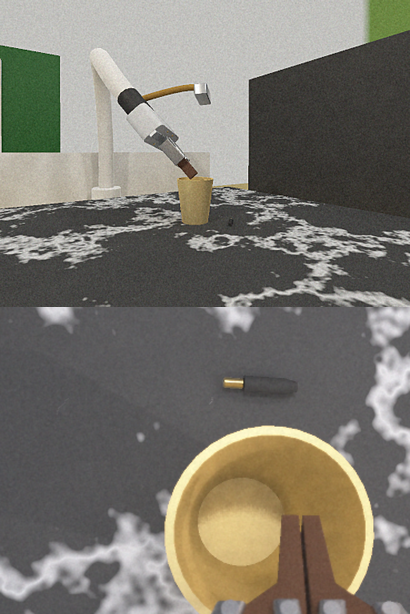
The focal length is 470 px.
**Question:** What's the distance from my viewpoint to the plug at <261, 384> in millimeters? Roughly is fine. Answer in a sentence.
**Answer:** The camera is separated from the plug at <261, 384> by 244 millimeters.

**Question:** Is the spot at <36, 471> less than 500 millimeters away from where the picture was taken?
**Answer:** Yes.

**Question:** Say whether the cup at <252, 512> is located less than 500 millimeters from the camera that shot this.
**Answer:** Yes.

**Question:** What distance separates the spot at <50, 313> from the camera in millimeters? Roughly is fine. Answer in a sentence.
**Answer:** Measured from the camera, the spot at <50, 313> is 250 millimeters away.

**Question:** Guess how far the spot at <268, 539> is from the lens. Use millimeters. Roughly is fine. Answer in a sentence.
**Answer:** Looking through the camera, the spot at <268, 539> is about 242 millimeters away.

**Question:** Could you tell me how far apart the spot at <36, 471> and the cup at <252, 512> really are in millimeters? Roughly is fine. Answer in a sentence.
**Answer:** The 3D distance between the spot at <36, 471> and the cup at <252, 512> comes to 109 millimeters.

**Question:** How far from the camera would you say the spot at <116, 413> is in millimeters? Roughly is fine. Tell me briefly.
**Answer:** The camera depth at the spot at <116, 413> is 247 millimeters.

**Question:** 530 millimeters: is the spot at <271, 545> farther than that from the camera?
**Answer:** No.

